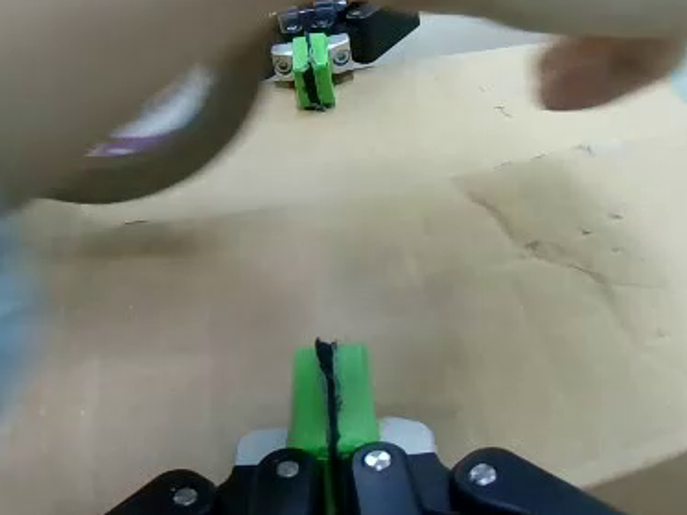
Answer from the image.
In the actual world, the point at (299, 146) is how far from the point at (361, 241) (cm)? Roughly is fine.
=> 7cm
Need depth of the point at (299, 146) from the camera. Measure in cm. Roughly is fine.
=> 28cm
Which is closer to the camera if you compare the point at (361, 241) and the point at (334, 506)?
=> the point at (334, 506)
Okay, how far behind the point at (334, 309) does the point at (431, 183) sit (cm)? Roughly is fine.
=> 5cm
